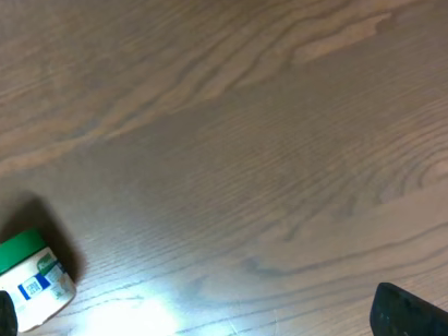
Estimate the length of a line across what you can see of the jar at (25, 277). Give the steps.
Real span ≈ 8.2 cm
Endpoints: (2, 244), (52, 315)
Span in the image = √((52 − 2)² + (315 − 244)²) = 87 px
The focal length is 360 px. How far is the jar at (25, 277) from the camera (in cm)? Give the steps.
Depth = focal length × real span ÷ span in the image = 360 × 8.2 ÷ 87 = 33.9 cm
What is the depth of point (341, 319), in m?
0.409
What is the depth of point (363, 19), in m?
0.388
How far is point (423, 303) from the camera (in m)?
0.078
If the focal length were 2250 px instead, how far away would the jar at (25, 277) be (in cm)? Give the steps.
Depth = focal length × real span ÷ span in the image = 2250 × 8.2 ÷ 87 = 212.1 cm
